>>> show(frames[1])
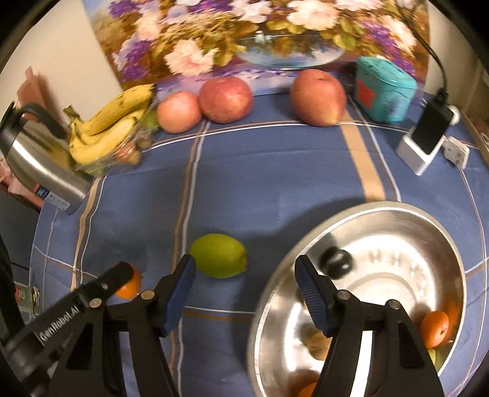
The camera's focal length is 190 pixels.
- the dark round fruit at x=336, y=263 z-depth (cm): 13.2
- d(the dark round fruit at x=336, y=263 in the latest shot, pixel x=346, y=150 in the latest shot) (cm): 13.7
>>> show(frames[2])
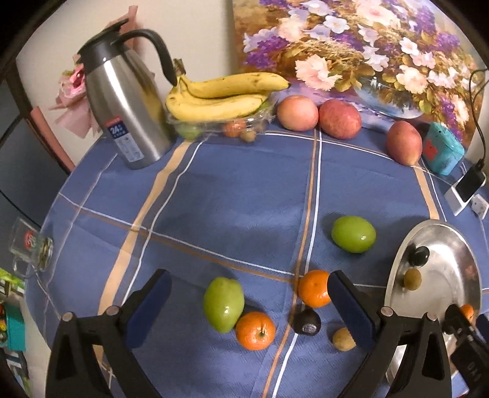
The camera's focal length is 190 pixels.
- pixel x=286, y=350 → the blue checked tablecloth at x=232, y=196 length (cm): 19.0
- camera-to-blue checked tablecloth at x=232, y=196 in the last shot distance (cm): 24.0
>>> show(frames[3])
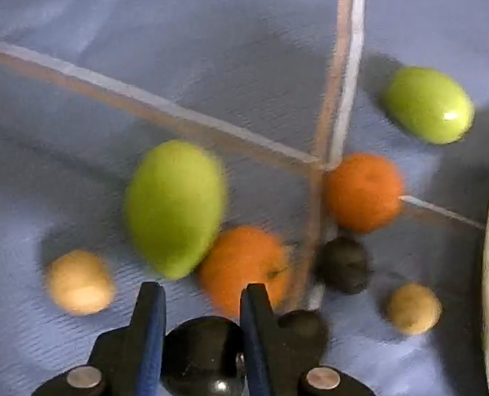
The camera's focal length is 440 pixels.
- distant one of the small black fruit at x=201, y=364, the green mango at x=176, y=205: green mango
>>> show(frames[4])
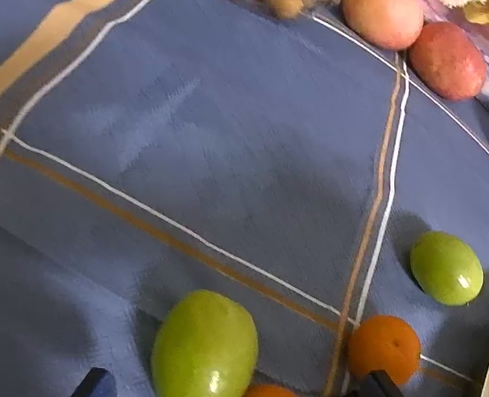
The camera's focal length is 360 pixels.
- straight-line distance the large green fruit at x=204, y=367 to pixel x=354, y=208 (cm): 12.7
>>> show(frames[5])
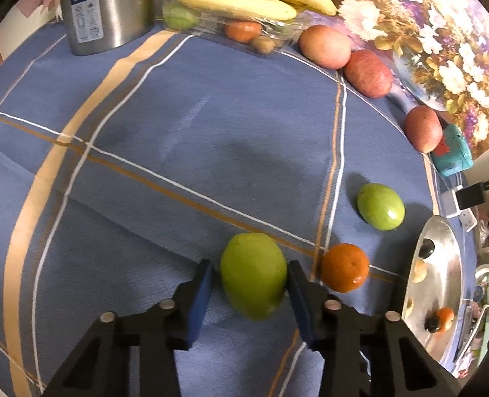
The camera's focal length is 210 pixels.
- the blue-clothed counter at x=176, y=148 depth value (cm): 13.9
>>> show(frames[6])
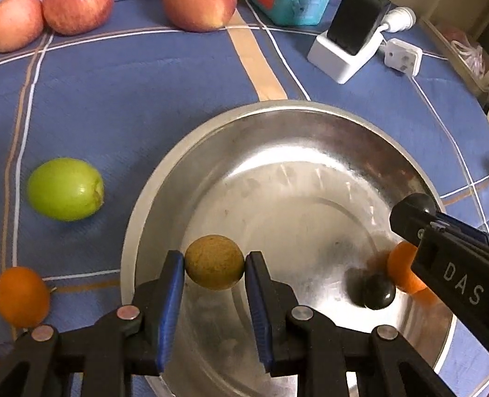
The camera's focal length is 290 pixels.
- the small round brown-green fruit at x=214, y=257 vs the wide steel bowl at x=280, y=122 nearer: small round brown-green fruit
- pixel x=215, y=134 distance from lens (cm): 17.0
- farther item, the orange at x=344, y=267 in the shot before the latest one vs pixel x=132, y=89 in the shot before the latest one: pixel x=132, y=89 in the shot before the latest one
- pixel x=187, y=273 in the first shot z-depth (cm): 9.5
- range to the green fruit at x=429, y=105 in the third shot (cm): 20.9
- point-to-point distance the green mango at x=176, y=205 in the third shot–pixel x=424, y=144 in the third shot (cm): 15.4
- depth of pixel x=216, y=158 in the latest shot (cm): 17.7
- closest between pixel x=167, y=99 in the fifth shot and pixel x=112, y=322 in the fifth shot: pixel x=112, y=322 in the fifth shot
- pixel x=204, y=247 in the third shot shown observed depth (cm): 16.3
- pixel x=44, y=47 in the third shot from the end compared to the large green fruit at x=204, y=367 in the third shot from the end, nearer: large green fruit at x=204, y=367 in the third shot from the end
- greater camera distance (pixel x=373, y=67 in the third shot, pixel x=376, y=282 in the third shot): pixel x=373, y=67 in the third shot
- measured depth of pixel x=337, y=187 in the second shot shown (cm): 22.8
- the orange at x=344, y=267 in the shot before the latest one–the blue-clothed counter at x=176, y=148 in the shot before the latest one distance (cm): 14.2
